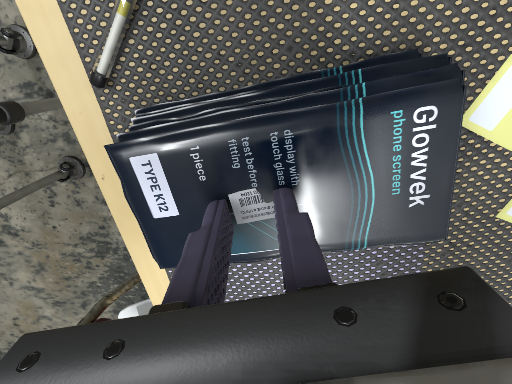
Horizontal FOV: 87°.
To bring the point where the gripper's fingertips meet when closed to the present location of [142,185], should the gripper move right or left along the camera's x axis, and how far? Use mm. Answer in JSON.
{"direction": "left", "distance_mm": 62}

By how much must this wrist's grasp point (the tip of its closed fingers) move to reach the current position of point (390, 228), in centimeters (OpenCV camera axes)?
(7.8, 1.1, 0.1)

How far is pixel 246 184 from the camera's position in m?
0.148

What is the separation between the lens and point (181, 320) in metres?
0.063

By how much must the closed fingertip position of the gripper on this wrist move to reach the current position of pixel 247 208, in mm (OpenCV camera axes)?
(-3, -1, 1)

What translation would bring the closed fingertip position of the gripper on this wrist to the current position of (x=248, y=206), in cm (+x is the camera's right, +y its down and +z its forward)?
(-0.2, -0.2, 0.1)

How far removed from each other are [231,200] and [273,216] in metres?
0.026

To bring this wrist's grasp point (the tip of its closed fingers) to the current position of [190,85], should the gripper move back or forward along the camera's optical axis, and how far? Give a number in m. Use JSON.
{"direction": "forward", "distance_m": 0.025}

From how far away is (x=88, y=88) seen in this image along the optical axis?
0.184 metres

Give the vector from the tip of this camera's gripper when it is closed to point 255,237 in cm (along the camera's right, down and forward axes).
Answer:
(0.1, 1.7, 1.0)

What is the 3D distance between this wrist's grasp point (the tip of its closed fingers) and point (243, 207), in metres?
0.005

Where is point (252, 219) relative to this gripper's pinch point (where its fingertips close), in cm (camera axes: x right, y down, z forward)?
(0.0, 0.6, 0.4)

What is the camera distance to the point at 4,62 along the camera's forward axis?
0.904m

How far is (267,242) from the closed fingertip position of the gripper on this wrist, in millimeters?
25

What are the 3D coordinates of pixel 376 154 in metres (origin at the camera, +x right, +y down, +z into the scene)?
(0.060, -0.019, 0.135)

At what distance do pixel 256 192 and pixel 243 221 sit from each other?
0.066ft

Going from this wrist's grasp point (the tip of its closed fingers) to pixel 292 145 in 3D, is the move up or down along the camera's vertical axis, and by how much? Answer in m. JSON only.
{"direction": "up", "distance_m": 0.033}

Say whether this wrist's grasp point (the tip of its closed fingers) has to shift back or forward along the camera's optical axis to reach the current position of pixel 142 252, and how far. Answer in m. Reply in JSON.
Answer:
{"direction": "forward", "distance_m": 0.092}

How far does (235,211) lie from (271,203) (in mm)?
21

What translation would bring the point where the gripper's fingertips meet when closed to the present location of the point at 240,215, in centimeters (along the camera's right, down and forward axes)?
(-0.7, 0.4, 0.3)
